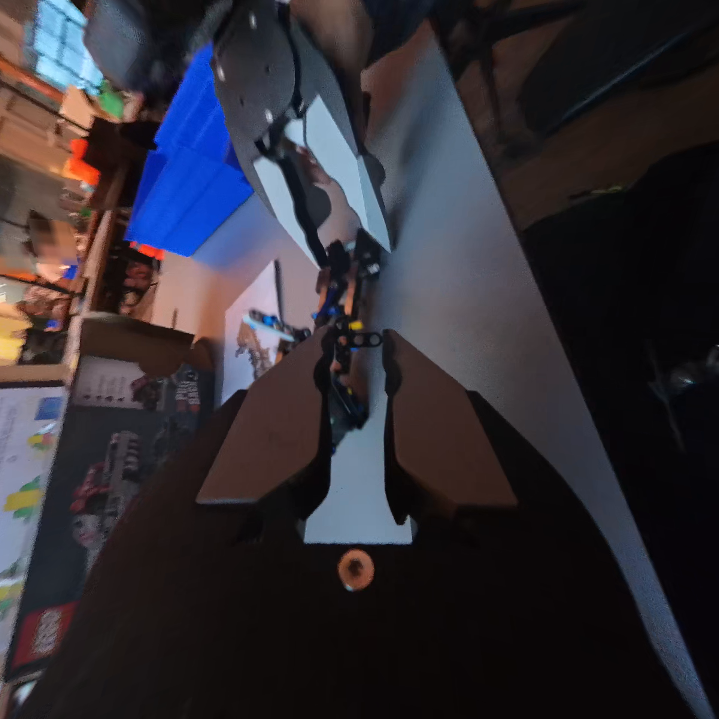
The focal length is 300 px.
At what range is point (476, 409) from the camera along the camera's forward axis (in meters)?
0.087

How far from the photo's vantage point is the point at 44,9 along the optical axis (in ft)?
13.620

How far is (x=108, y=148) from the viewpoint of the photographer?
10.079ft

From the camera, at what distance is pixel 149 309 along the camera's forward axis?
13.307 feet

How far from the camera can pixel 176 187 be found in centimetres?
42.9

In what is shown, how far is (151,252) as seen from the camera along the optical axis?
116.03 inches

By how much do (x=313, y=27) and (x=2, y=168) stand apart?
7.397 metres

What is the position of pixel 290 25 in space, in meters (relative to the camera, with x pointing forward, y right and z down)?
(0.177, -0.041, -0.197)

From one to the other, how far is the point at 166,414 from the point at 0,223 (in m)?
6.753

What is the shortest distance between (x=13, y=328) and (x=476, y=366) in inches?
276.87

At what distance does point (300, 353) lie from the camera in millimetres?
111

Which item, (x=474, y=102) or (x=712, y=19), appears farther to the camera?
(x=474, y=102)

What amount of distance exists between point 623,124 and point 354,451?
1.148 metres

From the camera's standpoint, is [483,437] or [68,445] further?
[68,445]

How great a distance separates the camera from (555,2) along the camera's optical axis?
881mm

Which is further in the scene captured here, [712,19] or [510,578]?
[712,19]

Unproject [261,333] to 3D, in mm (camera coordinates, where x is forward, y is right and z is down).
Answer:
(344, -111, -29)
